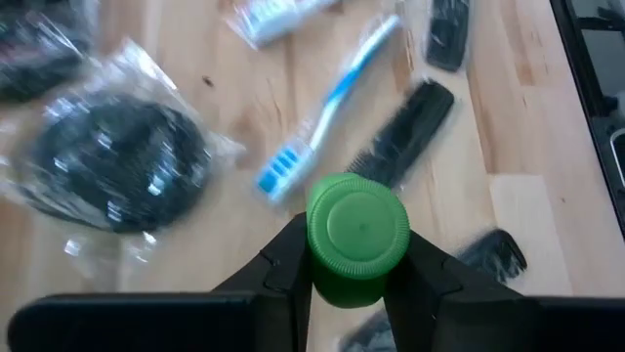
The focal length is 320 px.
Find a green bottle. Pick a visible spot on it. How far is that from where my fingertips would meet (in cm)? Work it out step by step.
Where the fingertips would meet: pixel (344, 235), depth ~ 11.0 cm
Green bottle: pixel (356, 216), depth ~ 7.5 cm
Ahead = object depth - fingertip depth = 7.5 - 11.0 = -3.5 cm
Right of the fingertips ~ 0.0 cm
Down from the fingertips ~ -1.0 cm
Total distance = sqrt(ahead**2 + right**2 + down**2) = sqrt((-3.5)**2 + 0.0**2 + (-1.0)**2) = 3.6 cm
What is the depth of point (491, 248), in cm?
19.3
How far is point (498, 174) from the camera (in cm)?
21.1
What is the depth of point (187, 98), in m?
0.189
